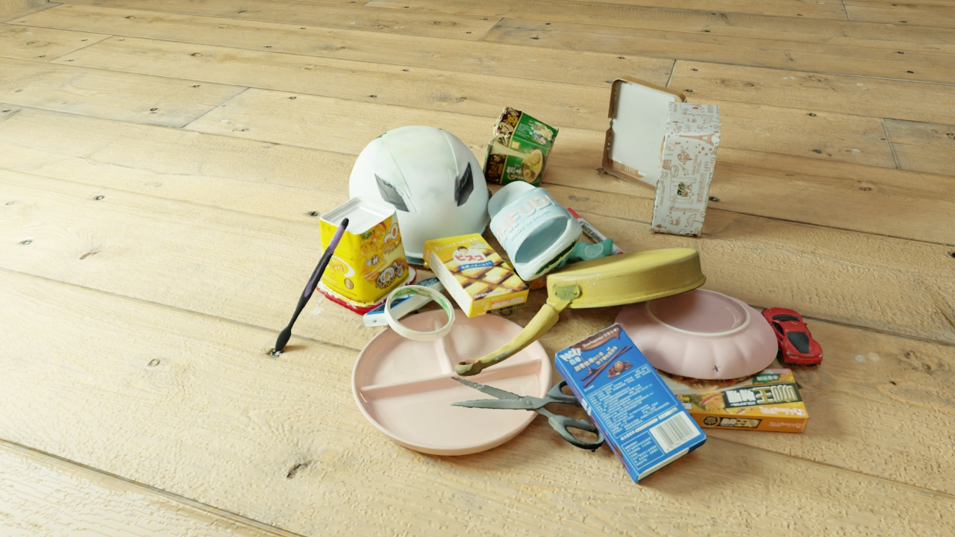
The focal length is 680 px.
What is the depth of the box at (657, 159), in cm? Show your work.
Edge pixels: (661, 87), (661, 233)
Physical span ≈ 23.4 cm
Apparent span = 233 − 87 = 146 px
Distance from the camera = focal length × physical span ÷ apparent span = 680 × 23.4 ÷ 146 = 109.0 cm
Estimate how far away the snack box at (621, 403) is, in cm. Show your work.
Edge pixels: (583, 339), (670, 463)
Physical span ≈ 16.1 cm
Apparent span = √((670 − 583)² + (463 − 339)²) = 151 px
Distance from the camera = focal length × physical span ÷ apparent span = 680 × 16.1 ÷ 151 = 72.5 cm
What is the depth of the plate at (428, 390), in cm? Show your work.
Edge pixels: (351, 383), (551, 383)
Physical span ≈ 23.3 cm
Apparent span = 551 − 351 = 200 px
Distance from the camera = focal length × physical span ÷ apparent span = 680 × 23.3 ÷ 200 = 79.2 cm
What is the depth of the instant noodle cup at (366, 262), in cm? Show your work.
Edge pixels: (362, 198), (362, 313)
Physical span ≈ 15.6 cm
Apparent span = 313 − 198 = 115 px
Distance from the camera = focal length × physical span ÷ apparent span = 680 × 15.6 ÷ 115 = 92.2 cm
